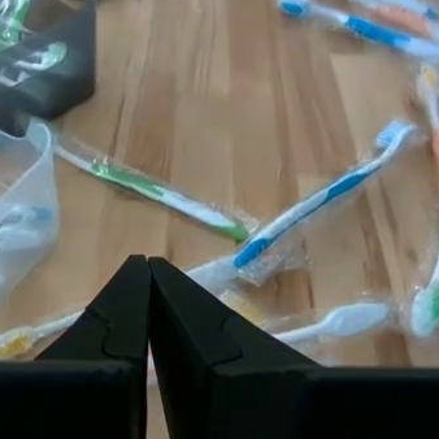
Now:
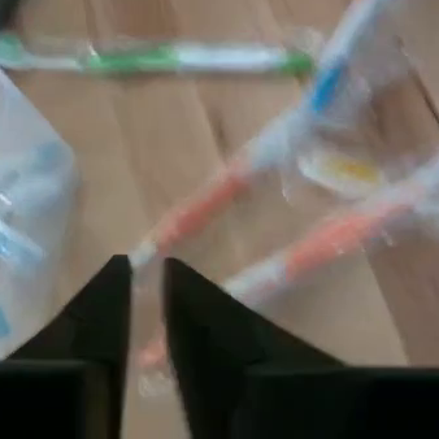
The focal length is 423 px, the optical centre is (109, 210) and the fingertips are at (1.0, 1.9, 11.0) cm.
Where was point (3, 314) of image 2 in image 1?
out of view
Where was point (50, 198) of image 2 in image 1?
[27, 247]
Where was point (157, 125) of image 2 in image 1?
[128, 232]
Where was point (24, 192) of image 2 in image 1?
[10, 234]
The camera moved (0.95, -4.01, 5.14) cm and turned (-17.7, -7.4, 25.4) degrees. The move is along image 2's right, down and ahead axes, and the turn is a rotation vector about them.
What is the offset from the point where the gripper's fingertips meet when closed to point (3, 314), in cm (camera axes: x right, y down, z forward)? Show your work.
Match in image 1: out of view, so can't triangulate
Depth by eye: about 20.1 cm
Right of the camera = (x - centre x) * depth / focal length = (3 - 109) * 20.1 / 423 = -5.0 cm
Down from the camera = (y - centre y) * depth / focal length = (314 - 210) * 20.1 / 423 = 4.9 cm
Offset = (right, down, depth) - fingertips = (-5.0, 4.9, 20.1) - (1.0, 1.9, 11.0) = (-6.0, 3.0, 9.1) cm
Between the fingers? no
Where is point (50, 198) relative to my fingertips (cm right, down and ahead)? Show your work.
Match in image 1: (27, 247)
Lens distortion: small
Without the rotation = (27, 247) rotated by (17.7, 7.4, -25.4) degrees = (76, 139)
Shift in y = 139 - 198 = -59 px
Pixels from centre = 139 - 210 = -71 px
Depth = (focal length * move down - pixels from centre * move ahead) / shift = (423 * (-4.01) - (-71) * 5.14) / (-59) = (-1696.23 - (-364.94)) / (-59) = -1331.29 / (-59) = 22.6 cm
Right of the camera = (x - centre x) * depth / focal length = (50 - 109) * 22.6 / 423 = -3.2 cm
Down from the camera = (y - centre y) * depth / focal length = (198 - 210) * 22.6 / 423 = -0.6 cm
Offset = (right, down, depth) - fingertips = (-3.2, -0.6, 22.6) - (1.0, 1.9, 11.0) = (-4.2, -2.5, 11.6) cm
Between the fingers? no
